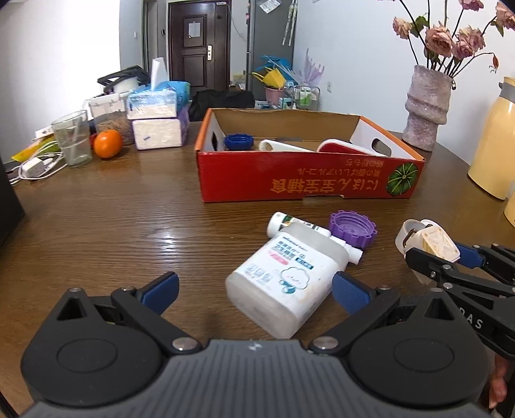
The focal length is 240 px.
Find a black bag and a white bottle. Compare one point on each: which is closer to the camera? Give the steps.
Black bag: pixel (206, 99), depth ≈ 162.0 cm
White bottle: pixel (281, 285), depth ≈ 16.0 cm
Compare the depths: 16.0 < 162.0
Closer to the camera: white bottle
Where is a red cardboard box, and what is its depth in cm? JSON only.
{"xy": [231, 176], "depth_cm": 28.1}
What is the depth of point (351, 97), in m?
1.40
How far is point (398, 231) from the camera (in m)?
0.27
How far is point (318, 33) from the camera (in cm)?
170.4
